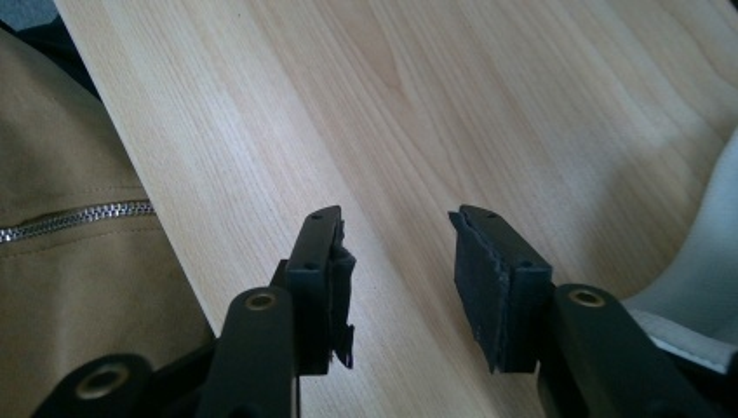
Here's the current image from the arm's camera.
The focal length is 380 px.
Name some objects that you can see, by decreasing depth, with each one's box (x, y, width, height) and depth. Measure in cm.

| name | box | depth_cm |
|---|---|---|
| brown jacket with zipper | [0, 31, 209, 385] | 16.7 |
| white fabric | [625, 131, 113, 238] | 13.3 |

